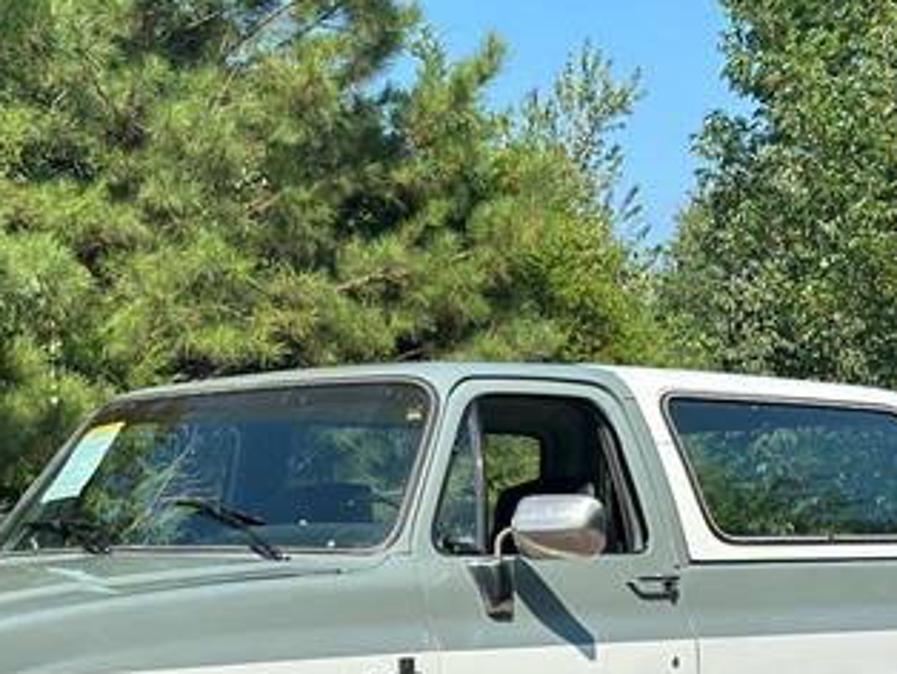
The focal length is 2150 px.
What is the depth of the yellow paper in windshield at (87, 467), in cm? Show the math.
Opposite edges: (42, 503), (125, 423)
Real span ~ 38.1 cm
Apparent span = sqrt((125 - 42)**2 + (503 - 423)**2) = 115 px
Distance from the camera = focal length * real span / apparent span = 2150 * 38.1 / 115 = 712.3 cm
